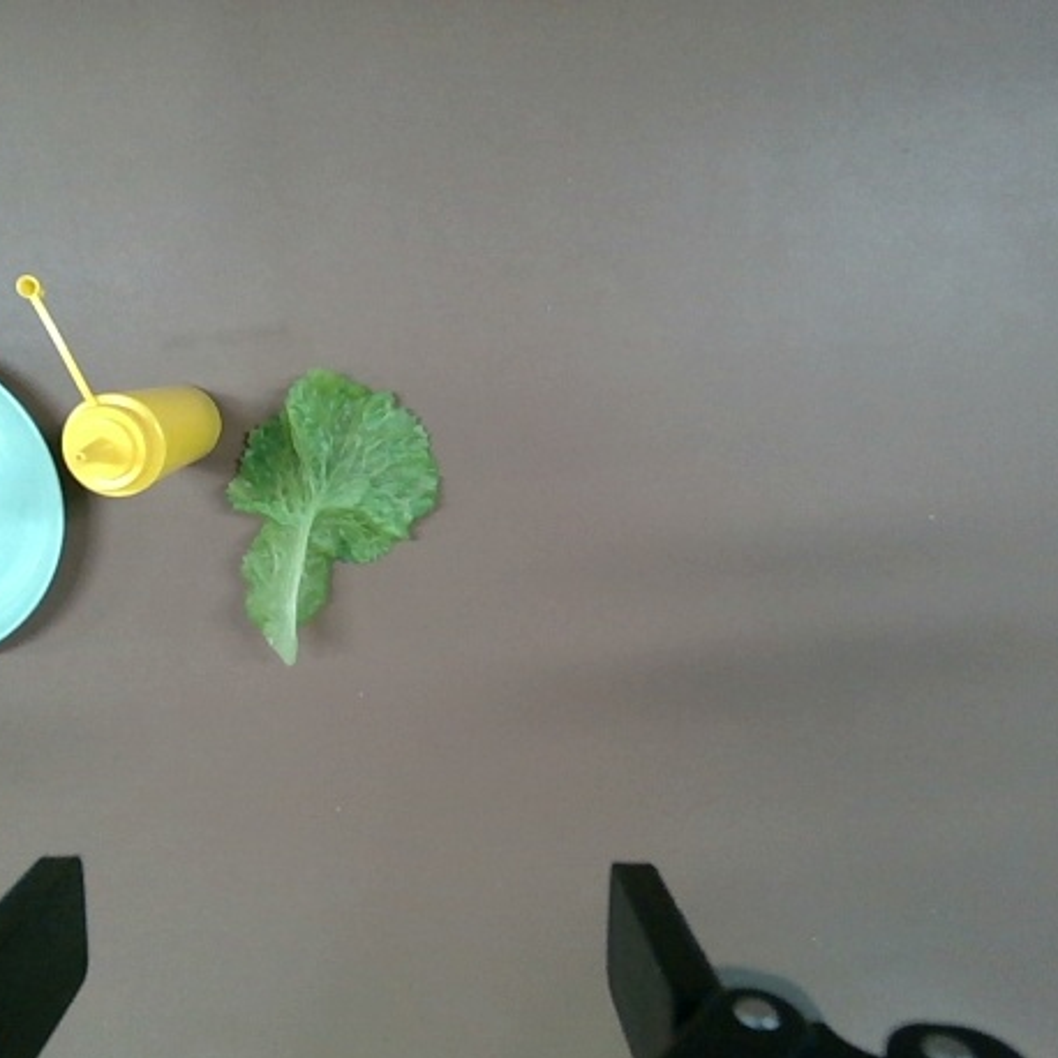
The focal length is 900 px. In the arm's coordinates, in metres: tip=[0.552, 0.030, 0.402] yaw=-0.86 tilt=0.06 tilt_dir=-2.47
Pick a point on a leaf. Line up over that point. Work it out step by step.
Leaf: at (340, 472)
Going straight down, the gripper lands at: (392, 541)
Error right in the picture ≈ -0.030 m
Error up in the picture ≈ 0.045 m
Picture right, in the arm's axes = (cos(yaw), sin(yaw)) = (cos(-0.86), sin(-0.86)) = (0.652, -0.758)
Picture up, in the arm's axes = (-sin(yaw), cos(yaw)) = (0.758, 0.652)
Move = error right × picture right + error up × picture up = -0.030 × (0.652, -0.758) + 0.045 × (0.758, 0.652) = (0.015, 0.052) m
Goal = tip + move = (0.552, 0.030) + (0.015, 0.052) = (0.567, 0.082) m
Length of the move = √(0.015² + 0.052²) = 0.054 m
Lined up before moving (within 0.02 m)? 0.054 ≥ 0.02, so no
